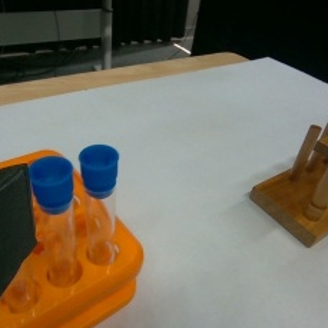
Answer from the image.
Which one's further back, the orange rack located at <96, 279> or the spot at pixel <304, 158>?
The spot at pixel <304, 158> is further away.
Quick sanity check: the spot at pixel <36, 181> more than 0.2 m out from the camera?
No
